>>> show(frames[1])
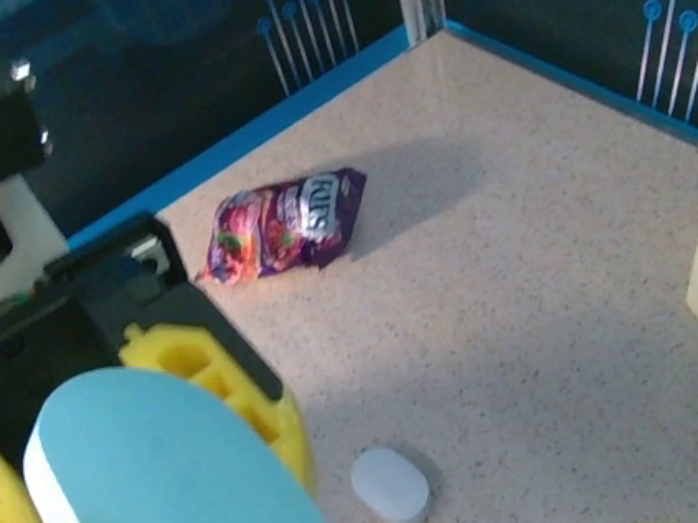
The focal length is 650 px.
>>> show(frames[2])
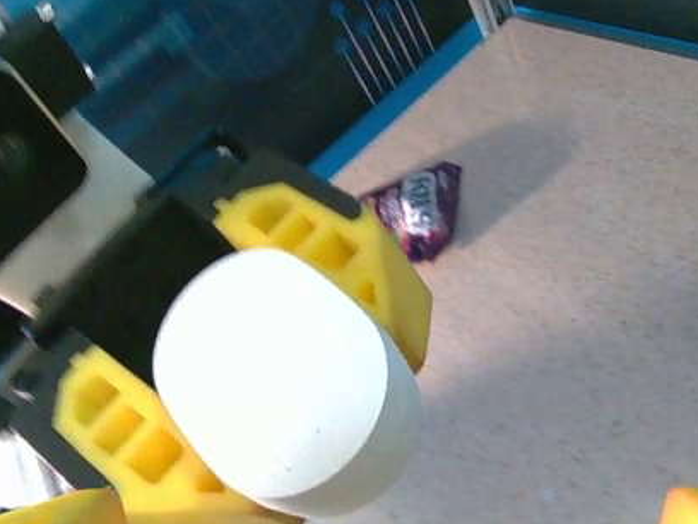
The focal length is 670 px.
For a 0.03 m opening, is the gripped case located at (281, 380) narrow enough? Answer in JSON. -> {"value": false}
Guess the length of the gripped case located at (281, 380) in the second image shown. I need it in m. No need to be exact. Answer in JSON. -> {"value_m": 0.06}
